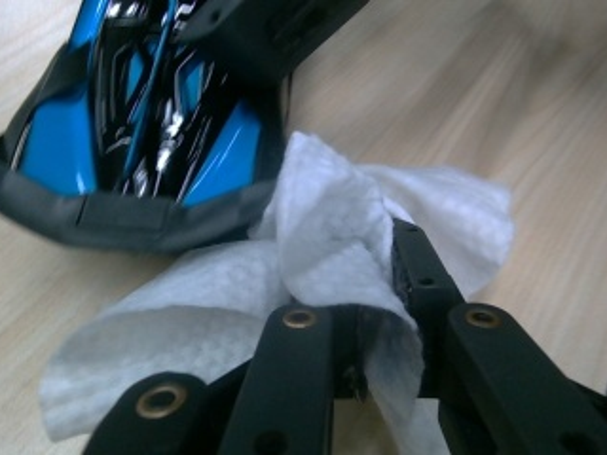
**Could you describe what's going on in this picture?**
A black gripper is pinching a crumpled white tissue or wipe above a light wood-grain surface. Behind it, at the upper left, is a bright blue object with a black rim and shiny black parts in the middle. The picture is a little blurry.

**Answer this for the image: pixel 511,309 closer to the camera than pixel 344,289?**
No.

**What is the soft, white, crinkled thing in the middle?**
A crumpled tissue or wipe

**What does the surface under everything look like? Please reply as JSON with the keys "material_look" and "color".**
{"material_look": "wood grain", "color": "light tan"}

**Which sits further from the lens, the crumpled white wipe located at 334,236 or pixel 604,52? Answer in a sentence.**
From the camera's viewpoint, the farther of pixel 604,52 and the crumpled white wipe located at 334,236 is pixel 604,52.

